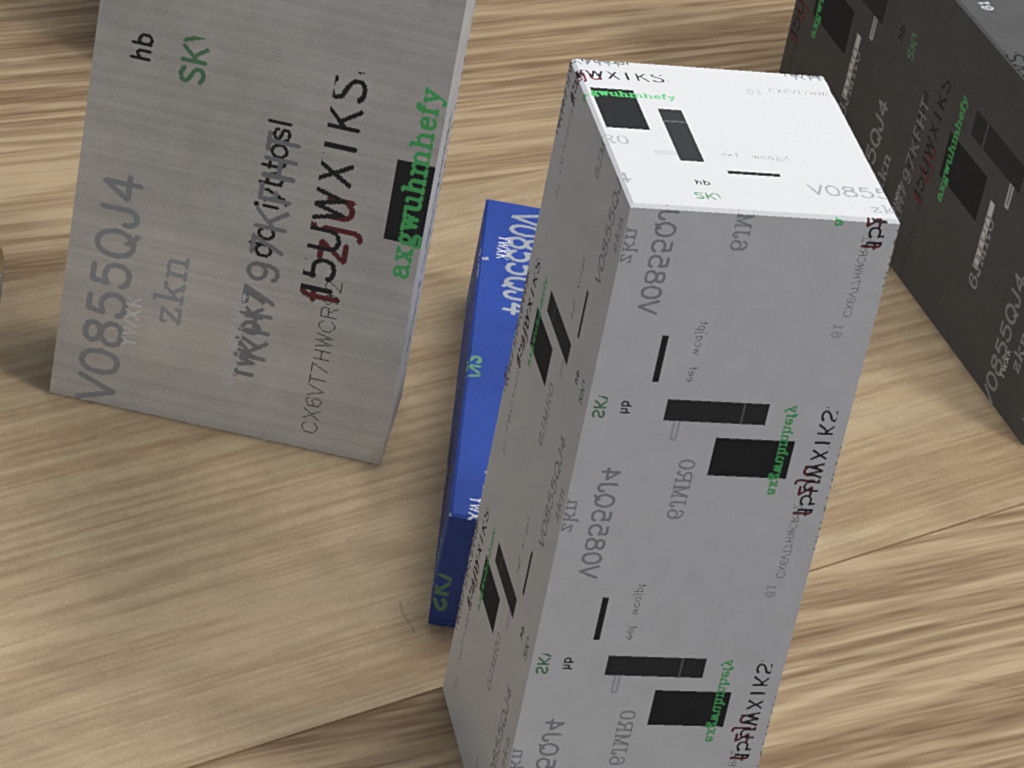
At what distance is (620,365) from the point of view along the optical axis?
868mm

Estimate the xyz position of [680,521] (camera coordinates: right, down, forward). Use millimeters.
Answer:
(40, 33, 895)

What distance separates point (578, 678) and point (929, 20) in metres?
0.368

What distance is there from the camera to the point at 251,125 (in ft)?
3.394

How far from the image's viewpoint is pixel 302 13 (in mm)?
1015

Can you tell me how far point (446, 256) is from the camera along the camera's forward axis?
1195 millimetres

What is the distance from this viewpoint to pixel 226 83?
1.029 metres

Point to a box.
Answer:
(667, 420)

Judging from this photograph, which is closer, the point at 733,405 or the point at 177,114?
the point at 733,405

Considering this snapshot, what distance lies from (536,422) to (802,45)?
0.414m

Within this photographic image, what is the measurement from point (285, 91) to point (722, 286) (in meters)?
0.208

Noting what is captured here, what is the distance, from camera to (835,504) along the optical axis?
111.0 centimetres

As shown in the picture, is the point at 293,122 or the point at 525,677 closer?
the point at 525,677

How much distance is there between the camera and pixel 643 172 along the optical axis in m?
0.858

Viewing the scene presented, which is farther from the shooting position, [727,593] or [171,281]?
[171,281]

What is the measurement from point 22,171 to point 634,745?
36.0 cm

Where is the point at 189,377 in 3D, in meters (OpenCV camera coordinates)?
(-0.092, -0.002, 1.078)

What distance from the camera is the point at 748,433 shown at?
0.885 metres
